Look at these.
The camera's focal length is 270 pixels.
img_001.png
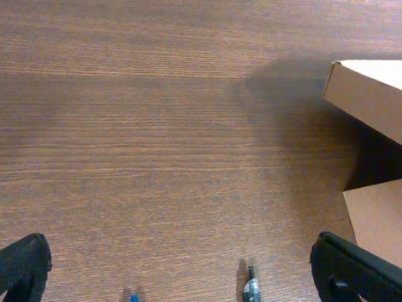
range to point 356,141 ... 32 centimeters
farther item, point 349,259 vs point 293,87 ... point 293,87
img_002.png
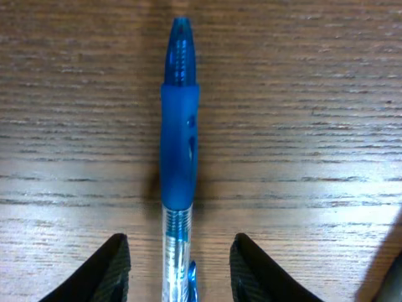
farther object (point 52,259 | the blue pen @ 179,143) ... point 52,259
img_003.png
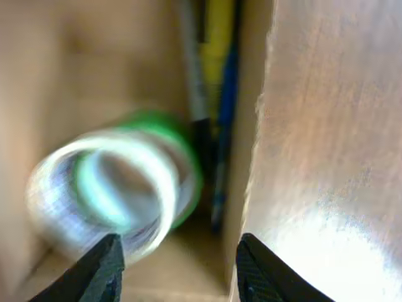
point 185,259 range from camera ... 18 centimeters
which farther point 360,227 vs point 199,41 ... point 360,227
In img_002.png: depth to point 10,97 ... 8 centimeters
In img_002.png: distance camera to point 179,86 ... 8 centimeters
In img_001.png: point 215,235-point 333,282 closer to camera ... point 333,282
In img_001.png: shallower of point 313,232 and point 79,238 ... point 79,238
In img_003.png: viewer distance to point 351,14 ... 20 centimeters
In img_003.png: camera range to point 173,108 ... 23 centimeters
